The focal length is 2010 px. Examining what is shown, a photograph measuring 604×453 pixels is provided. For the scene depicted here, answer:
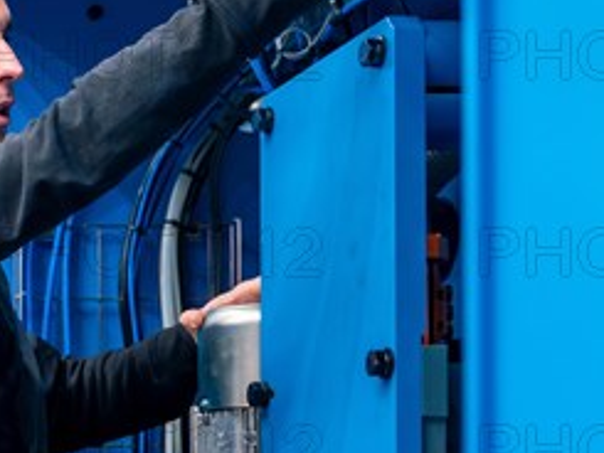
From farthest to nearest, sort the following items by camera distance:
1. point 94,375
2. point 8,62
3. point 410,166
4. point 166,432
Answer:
point 166,432 > point 94,375 > point 8,62 > point 410,166

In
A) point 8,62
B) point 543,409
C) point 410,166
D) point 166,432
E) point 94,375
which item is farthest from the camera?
point 166,432

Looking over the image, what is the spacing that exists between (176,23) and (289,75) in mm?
1210

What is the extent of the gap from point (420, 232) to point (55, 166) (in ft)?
1.10

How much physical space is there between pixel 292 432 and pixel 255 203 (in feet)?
4.65

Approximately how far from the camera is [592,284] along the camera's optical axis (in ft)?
4.67

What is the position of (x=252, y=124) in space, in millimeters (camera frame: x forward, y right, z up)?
(2291, -56, 117)

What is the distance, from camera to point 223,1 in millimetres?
1763

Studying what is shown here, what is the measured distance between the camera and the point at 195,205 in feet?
11.2

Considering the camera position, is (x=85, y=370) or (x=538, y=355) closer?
(x=538, y=355)

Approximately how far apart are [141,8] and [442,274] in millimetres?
1768

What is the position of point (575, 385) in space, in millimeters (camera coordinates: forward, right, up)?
(1424, 192, -111)

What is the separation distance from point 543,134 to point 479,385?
187 millimetres

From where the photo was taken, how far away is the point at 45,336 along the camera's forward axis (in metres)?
3.53

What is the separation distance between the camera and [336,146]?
195 cm

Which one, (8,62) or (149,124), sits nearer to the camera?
(149,124)

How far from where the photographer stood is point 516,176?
56.9 inches

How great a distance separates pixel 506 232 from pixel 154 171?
200cm

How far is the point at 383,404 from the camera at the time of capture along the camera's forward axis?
1781 millimetres

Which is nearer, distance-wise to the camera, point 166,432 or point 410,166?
point 410,166

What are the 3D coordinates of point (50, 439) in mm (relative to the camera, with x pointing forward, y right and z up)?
(2662, -333, -282)

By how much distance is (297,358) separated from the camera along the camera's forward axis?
209 centimetres

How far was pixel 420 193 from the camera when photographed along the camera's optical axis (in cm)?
175
